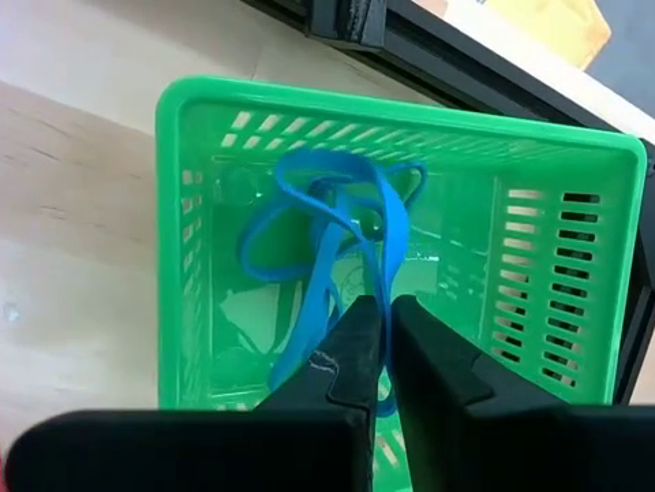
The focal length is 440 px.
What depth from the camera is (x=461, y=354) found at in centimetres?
7.4

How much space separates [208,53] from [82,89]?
0.132 ft

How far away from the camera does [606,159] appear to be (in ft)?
0.489

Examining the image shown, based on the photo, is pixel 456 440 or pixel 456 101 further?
pixel 456 101

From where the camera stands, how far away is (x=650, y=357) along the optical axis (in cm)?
25.3

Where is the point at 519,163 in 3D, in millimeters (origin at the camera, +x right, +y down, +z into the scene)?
(74, -32, 167)

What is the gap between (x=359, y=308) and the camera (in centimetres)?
9.6

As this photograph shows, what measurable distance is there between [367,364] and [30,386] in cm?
12.8

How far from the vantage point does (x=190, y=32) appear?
146mm

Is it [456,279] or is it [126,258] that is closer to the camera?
[126,258]

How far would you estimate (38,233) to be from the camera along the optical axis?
14.1cm

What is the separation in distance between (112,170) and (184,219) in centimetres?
5.2

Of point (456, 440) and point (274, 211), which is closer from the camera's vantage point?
point (456, 440)

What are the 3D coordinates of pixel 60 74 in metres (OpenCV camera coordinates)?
(-0.080, -0.052, 0.137)

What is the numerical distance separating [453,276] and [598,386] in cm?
6.8

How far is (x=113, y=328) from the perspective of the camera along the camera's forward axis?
15.1 centimetres

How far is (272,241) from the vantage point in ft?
0.538
